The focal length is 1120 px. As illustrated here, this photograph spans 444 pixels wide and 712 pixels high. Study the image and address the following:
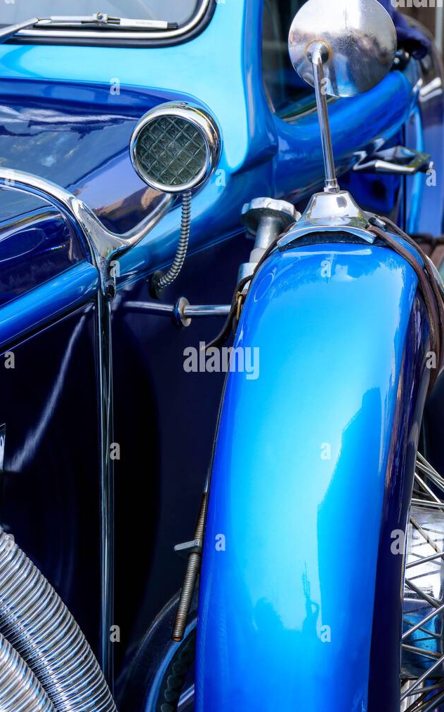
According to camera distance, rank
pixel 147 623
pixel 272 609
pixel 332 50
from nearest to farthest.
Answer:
pixel 272 609 → pixel 332 50 → pixel 147 623

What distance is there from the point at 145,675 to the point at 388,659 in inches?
16.6

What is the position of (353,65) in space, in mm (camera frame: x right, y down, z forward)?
(154, -340, 1325)

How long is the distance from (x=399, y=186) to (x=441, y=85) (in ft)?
2.05

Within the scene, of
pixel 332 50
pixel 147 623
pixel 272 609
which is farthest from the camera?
pixel 147 623

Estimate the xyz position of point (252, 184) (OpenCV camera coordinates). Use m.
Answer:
(0.05, -0.26, 1.68)

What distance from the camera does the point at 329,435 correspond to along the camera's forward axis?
3.74 ft

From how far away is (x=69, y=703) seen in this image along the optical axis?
1200mm

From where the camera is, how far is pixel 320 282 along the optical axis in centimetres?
123

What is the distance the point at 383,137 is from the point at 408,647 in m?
1.38

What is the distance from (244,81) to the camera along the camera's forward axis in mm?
1688

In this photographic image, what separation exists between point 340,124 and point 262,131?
0.48 metres

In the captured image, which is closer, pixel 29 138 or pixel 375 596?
pixel 375 596

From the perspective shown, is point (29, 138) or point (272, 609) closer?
point (272, 609)

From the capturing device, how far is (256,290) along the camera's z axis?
127 cm

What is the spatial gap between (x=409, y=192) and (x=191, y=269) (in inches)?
62.8

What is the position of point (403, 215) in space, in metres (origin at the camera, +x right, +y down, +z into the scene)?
(0.48, -0.37, 2.99)

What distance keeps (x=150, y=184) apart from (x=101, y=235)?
88 mm

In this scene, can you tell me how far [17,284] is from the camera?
1153 millimetres

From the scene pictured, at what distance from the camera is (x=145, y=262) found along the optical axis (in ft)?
4.68

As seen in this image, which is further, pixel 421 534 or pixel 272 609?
pixel 421 534

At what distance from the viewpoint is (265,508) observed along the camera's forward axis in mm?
1122

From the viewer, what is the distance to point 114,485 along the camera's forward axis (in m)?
1.43
